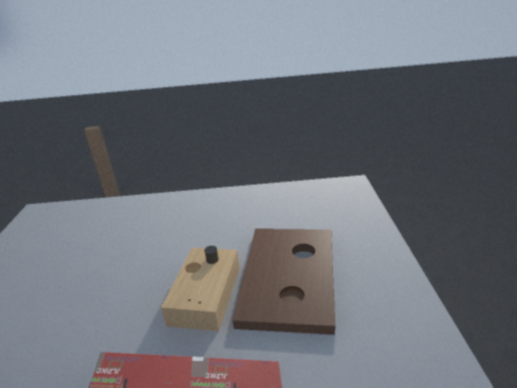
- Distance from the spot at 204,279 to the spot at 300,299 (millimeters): 132
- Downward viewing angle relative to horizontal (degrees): 30
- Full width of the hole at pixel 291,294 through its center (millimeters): 34
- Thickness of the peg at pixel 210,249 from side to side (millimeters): 19
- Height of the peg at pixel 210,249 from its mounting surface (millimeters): 19
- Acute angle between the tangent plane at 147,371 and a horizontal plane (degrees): 15
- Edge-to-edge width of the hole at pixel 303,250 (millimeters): 36
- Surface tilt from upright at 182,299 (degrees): 90
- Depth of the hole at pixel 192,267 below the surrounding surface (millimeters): 10
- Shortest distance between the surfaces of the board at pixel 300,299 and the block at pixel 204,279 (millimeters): 13
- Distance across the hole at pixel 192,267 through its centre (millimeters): 23
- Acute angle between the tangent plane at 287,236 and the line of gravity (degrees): 90
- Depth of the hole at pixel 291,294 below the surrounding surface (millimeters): 7
